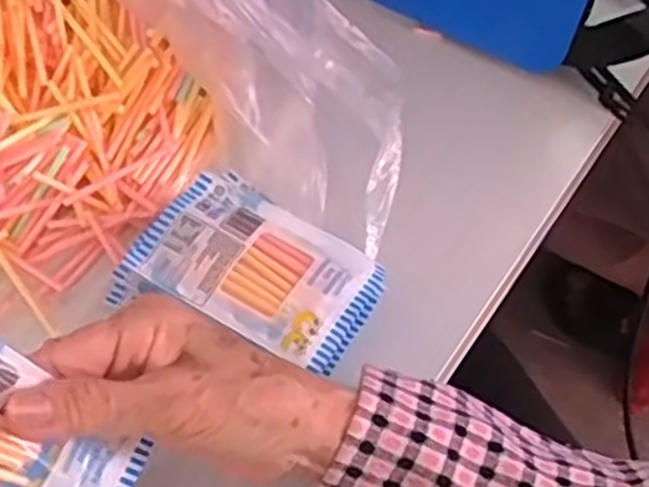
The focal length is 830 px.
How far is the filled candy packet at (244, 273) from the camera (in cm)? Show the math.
Edge pixels: (142, 232), (374, 309)
Physical size: about 11.9 cm
Size in the image = sqrt((374 - 142)^2 + (309 - 232)^2) = 244 px
Depth = focal length * physical size / size in the image = 830 * 11.9 / 244 = 40.5 cm
